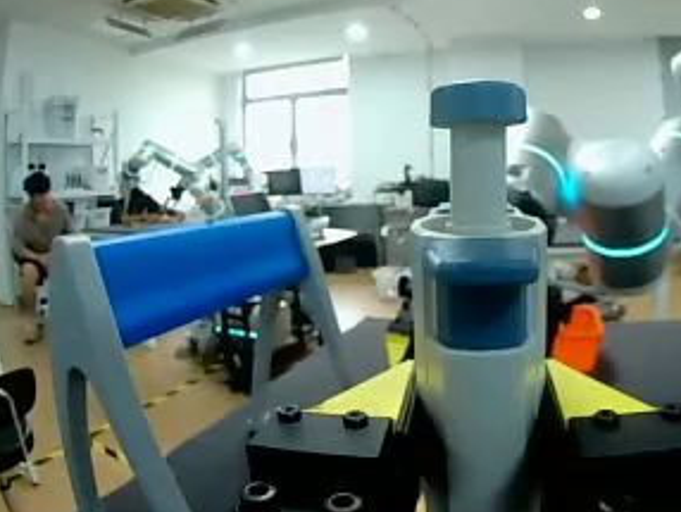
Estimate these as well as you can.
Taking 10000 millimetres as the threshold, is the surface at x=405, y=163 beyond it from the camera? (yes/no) No
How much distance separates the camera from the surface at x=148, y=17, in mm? 4198 millimetres
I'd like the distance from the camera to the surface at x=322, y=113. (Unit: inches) 235.4 inches
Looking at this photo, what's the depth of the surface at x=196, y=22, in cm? 459.7 centimetres
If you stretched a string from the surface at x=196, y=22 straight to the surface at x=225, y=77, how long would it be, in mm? 1819 millimetres
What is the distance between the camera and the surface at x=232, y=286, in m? 0.408 metres
